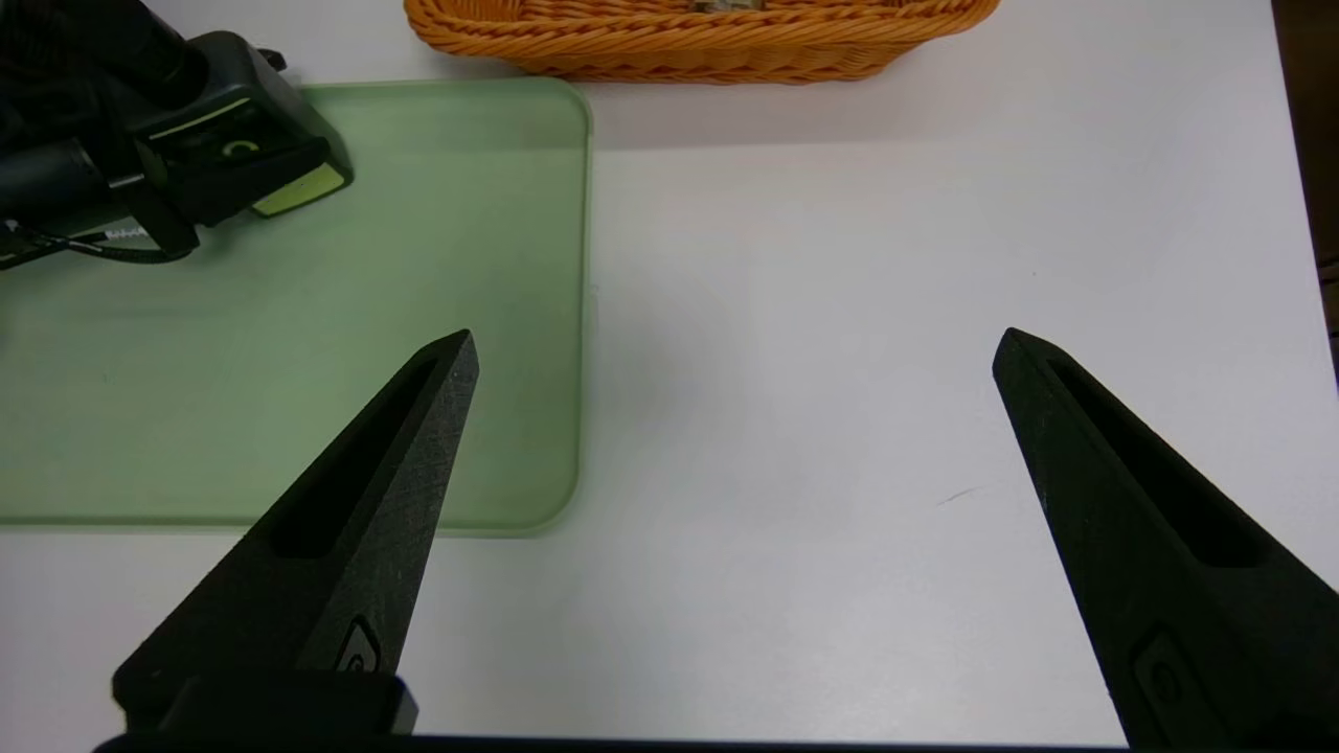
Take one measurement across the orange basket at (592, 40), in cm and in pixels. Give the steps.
Real size ≈ 25.1 cm
Edges: (427, 41), (922, 41)
Size in the image = 922 − 427 = 495 px
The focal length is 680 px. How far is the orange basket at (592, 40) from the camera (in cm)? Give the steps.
Depth = focal length × real size / size in the image = 680 × 25.1 / 495 = 34.5 cm
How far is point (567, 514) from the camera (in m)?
0.370
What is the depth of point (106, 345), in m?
0.404
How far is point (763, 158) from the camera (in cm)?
40.5
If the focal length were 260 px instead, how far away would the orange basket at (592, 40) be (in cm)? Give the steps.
Depth = focal length × real size / size in the image = 260 × 25.1 / 495 = 13.2 cm
